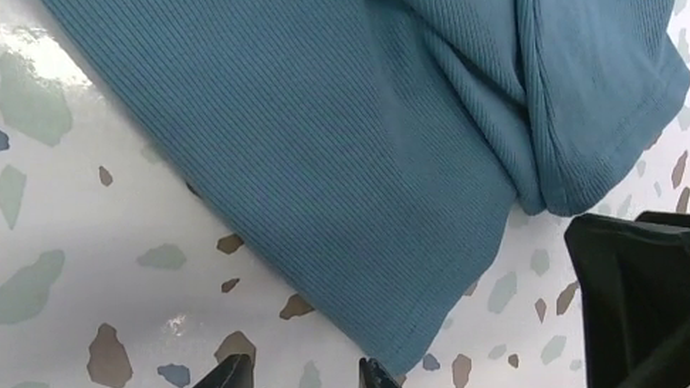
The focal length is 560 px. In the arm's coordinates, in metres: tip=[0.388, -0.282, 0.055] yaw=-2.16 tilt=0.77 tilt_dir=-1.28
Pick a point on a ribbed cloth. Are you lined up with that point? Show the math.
Ribbed cloth: at (361, 93)
Going straight down, the gripper lands at: (242, 321)
Offset right in the picture ≈ 0.037 m
Offset up in the picture ≈ 0.072 m
Picture right, in the arm's axes = (cos(yaw), sin(yaw)) = (cos(-2.16), sin(-2.16)) = (-0.556, -0.831)
Picture up, in the arm's axes = (-sin(yaw), cos(yaw)) = (0.831, -0.556)
Move = offset right × picture right + offset up × picture up = 0.037 × (-0.556, -0.831) + 0.072 × (0.831, -0.556) = (0.039, -0.071) m
Target = tip + move = (0.388, -0.282) + (0.039, -0.071) = (0.427, -0.353) m
Distance to move = √(0.039² + (-0.071)²) = 0.081 m
Lined up (within 0.02 m)? 0.081 ≥ 0.02, so no
